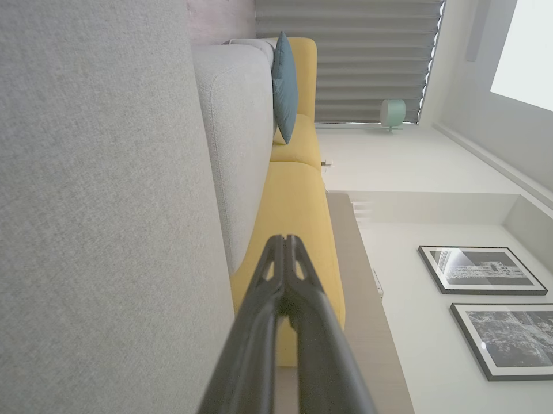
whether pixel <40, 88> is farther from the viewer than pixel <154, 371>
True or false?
False.
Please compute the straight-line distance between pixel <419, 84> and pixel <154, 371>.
4110 mm.
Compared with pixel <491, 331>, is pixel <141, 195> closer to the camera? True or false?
True.
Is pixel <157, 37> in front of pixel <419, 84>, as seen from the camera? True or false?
True.
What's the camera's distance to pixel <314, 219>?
1195 mm.
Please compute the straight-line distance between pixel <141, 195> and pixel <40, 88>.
101 mm.
